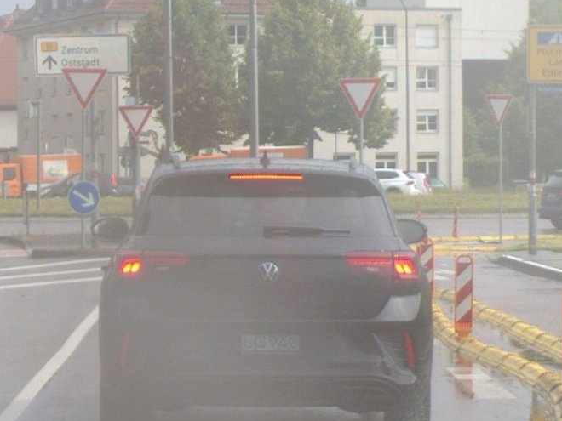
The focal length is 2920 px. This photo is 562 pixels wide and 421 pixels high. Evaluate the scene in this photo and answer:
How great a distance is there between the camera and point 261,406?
14.7m

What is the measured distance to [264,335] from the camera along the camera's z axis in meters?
14.6

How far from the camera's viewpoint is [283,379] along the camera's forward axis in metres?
14.5

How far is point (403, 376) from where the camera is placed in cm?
1479

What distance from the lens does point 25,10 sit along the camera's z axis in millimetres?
55602

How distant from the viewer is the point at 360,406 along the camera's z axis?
14692 mm

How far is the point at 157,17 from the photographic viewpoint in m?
56.3

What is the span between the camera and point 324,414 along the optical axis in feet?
48.6

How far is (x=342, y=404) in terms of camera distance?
14.8 metres
